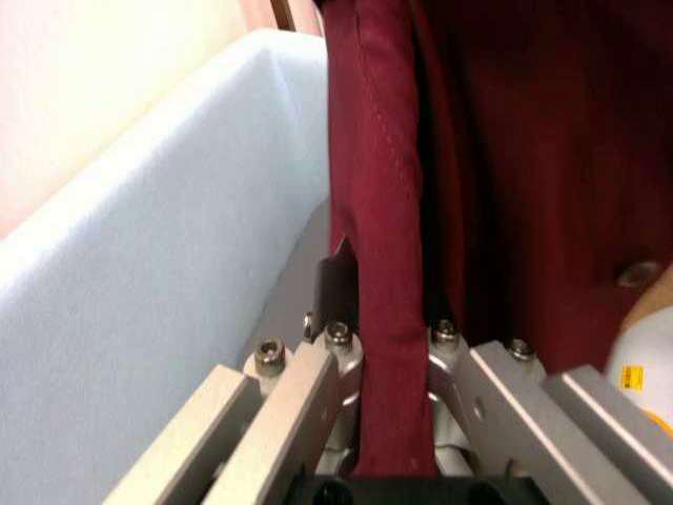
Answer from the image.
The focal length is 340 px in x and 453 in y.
- Please tell me the depth of pixel <128, 366> as seen from the camera.
Options: 17.4 cm | 54.3 cm | 30.7 cm | 9.9 cm
- 54.3 cm
- Please give distance of pixel <259, 300> from pixel <114, 198>.
Options: 35.9 cm | 16.6 cm | 7.6 cm | 3.5 cm
- 35.9 cm
- depth of pixel <114, 198>
Options: 35.9 cm | 52.3 cm | 16.9 cm | 24.6 cm
- 52.3 cm
- What distance separates pixel <140, 438> from the camera?
Options: 111.6 cm | 55.9 cm | 27.9 cm | 223.1 cm
- 55.9 cm
- How far does pixel <294, 418> lie from the point of view of this shot?
Options: 7.1 cm | 11.4 cm
- 7.1 cm
- Estimate how far from the lens pixel <200, 416> is.
Options: 10.9 cm | 5.0 cm | 3.4 cm | 7.4 cm
- 7.4 cm
- Let me know the depth of pixel <271, 426>.
Options: 6.9 cm | 13.8 cm
- 6.9 cm
